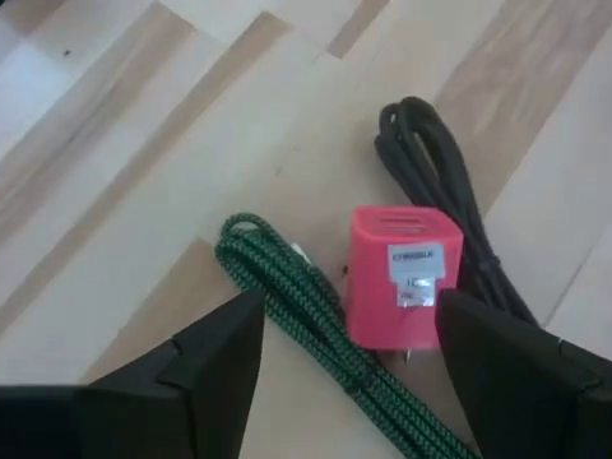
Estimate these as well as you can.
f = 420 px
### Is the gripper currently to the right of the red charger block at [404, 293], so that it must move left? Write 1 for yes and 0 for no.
0

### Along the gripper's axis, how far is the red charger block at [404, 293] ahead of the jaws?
1.6 cm

